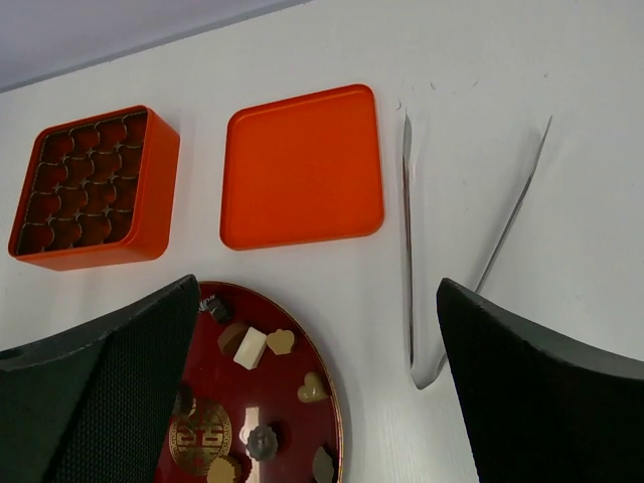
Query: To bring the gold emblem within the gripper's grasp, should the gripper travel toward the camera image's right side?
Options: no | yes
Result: no
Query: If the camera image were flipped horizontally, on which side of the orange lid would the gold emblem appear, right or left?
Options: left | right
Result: right
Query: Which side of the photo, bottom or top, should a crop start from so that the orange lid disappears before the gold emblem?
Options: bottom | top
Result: top
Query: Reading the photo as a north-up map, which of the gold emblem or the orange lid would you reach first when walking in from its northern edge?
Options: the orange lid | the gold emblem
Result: the orange lid
